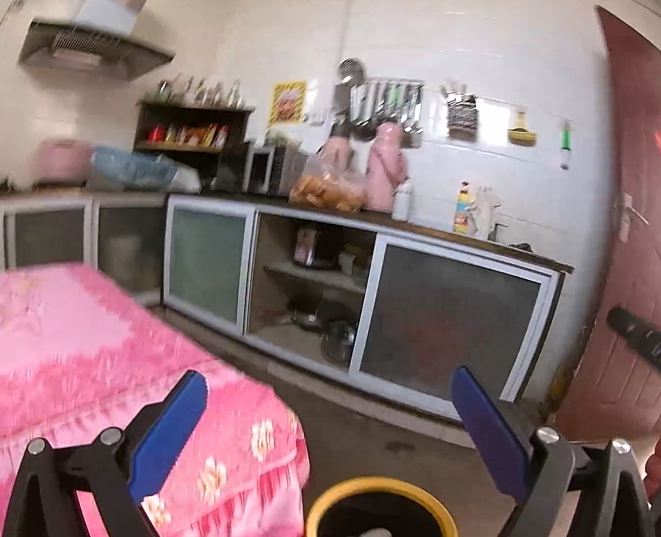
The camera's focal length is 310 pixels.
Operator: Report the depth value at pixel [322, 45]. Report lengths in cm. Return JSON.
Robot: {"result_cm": 158.7}
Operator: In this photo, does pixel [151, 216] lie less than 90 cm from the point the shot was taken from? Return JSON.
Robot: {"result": false}
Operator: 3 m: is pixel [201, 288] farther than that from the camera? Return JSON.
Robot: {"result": false}
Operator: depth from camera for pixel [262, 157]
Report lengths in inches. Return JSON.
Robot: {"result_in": 57.2}
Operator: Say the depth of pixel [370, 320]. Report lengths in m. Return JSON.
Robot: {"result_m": 1.068}
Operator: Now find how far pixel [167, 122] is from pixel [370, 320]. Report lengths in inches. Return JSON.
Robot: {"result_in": 77.1}
